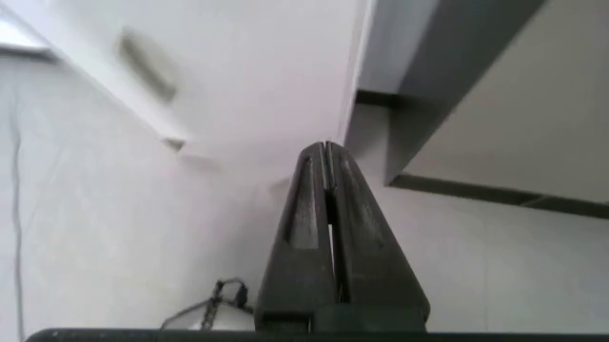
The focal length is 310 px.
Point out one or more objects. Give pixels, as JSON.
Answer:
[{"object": "door", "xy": [257, 76]}]

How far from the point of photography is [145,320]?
3.178 ft

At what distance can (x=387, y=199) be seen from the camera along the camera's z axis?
105.1 cm

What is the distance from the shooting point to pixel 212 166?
41.51 inches
